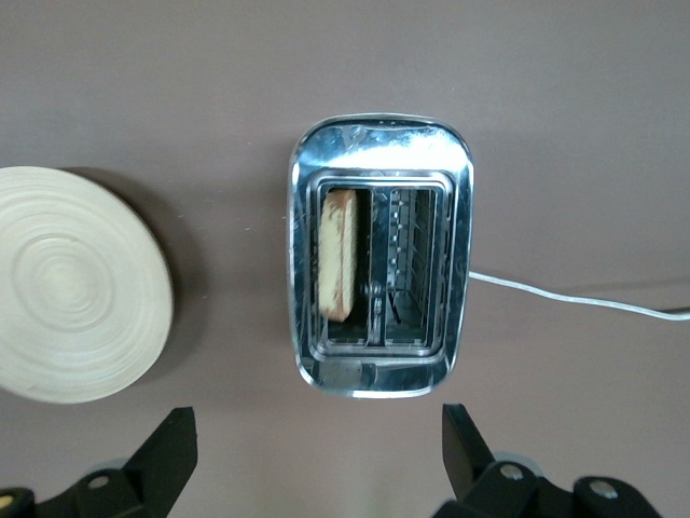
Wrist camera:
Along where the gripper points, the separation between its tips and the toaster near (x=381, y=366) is 205 millimetres.
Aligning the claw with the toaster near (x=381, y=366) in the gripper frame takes 43 millimetres right and 59 millimetres down.
